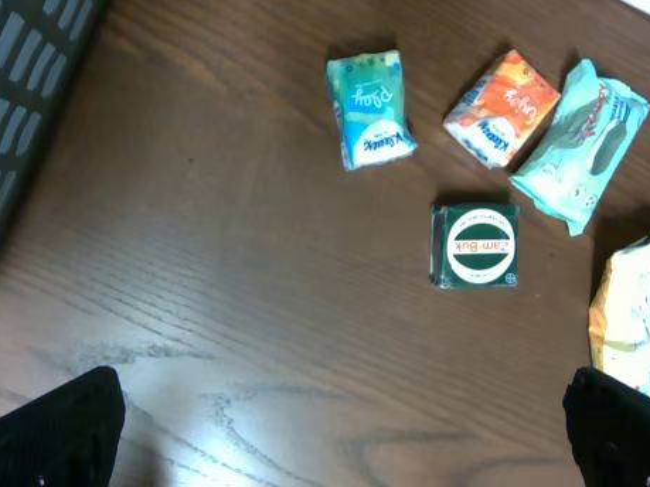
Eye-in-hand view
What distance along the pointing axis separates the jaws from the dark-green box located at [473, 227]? 23.7 cm
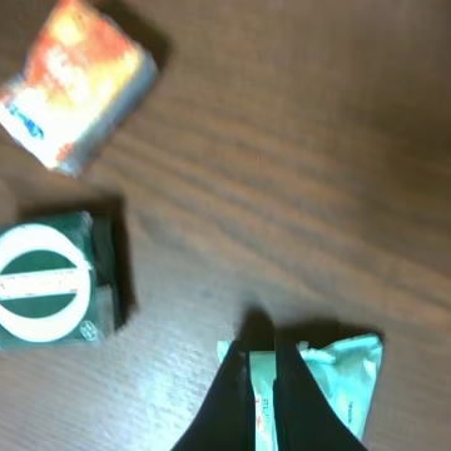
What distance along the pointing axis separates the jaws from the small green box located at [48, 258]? 10.0 cm
